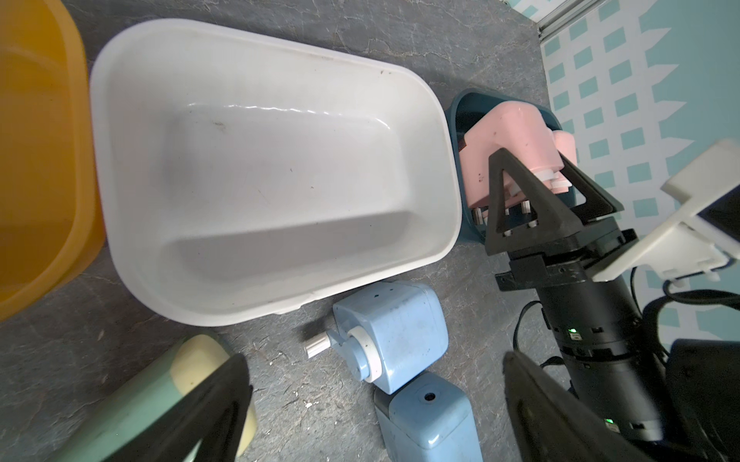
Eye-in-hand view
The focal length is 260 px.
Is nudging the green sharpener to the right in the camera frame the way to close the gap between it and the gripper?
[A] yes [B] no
A
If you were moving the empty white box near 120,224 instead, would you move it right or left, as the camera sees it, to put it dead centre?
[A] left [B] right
B
